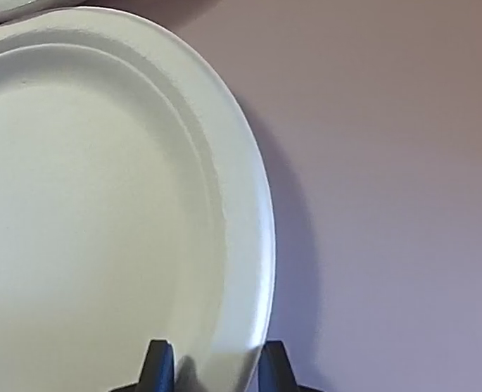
> Which is closest to the camera between the spot at (457, 352) and the spot at (454, 81)? Answer in JSON.
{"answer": "spot at (457, 352)"}
> Checking: how far is the spot at (454, 81) from the spot at (457, 352), in mm? Answer in JSON.
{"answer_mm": 102}
> Distance between the spot at (194, 87) and the spot at (231, 274) please
[mm] Answer in JSON.
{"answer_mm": 64}
